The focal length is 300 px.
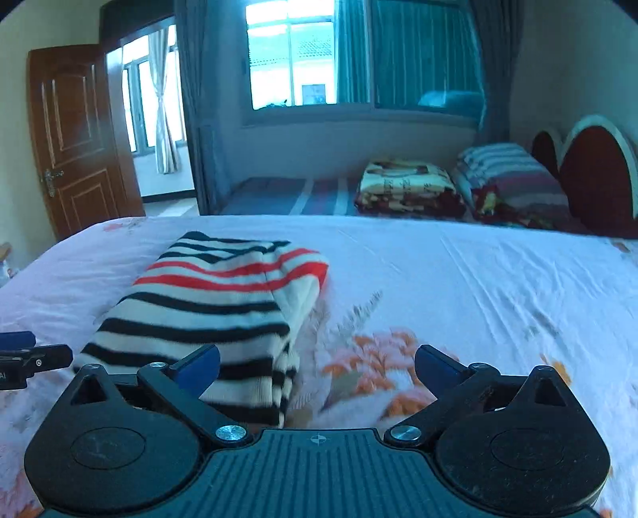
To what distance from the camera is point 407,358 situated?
23.5cm

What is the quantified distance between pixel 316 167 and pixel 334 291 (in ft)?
5.266

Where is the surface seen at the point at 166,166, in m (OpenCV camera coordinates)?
(-1.813, -1.283, 2.980)

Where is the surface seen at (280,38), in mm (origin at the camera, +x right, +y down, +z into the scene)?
(-264, -1551, 1467)

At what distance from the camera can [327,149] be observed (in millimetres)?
1716

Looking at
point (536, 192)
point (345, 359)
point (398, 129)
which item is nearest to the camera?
point (345, 359)

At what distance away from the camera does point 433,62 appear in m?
1.445

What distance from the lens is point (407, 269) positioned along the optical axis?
1.150ft

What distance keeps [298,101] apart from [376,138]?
1.921 ft

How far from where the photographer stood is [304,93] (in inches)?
66.66

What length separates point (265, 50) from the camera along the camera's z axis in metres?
1.504

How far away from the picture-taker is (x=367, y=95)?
5.353 feet

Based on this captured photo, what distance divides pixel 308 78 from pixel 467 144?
3.692ft

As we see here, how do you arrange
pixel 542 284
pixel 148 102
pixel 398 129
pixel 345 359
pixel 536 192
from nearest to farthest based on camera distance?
1. pixel 345 359
2. pixel 542 284
3. pixel 536 192
4. pixel 398 129
5. pixel 148 102

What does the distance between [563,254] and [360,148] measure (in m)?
1.523

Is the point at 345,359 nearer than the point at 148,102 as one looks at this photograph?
Yes

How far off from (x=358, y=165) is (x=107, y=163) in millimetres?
1818

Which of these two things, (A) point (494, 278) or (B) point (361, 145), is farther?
(B) point (361, 145)

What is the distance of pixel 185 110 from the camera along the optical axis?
1484mm

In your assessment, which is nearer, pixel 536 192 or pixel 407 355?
pixel 407 355

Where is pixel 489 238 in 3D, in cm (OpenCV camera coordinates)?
(27.0, -6.0, 41.6)

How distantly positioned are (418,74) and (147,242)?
1.868 m

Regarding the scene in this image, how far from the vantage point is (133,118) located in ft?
9.210
